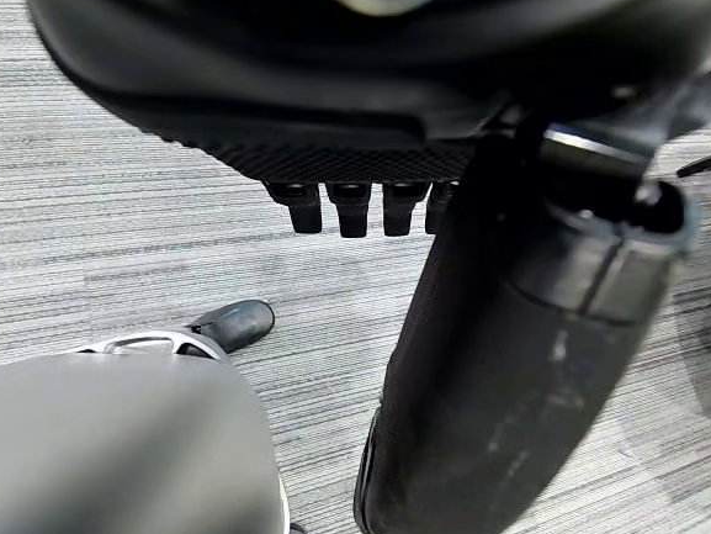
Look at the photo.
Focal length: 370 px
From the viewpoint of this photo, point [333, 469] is 58.3 centimeters away.
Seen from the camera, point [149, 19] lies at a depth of 4.6 centimeters.
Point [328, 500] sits 57.3 centimeters from the camera.
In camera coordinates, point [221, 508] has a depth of 16.1 centimeters.
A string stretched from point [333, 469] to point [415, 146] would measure 62.4 centimeters.
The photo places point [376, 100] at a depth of 5.2 centimeters.
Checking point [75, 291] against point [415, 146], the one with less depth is point [415, 146].
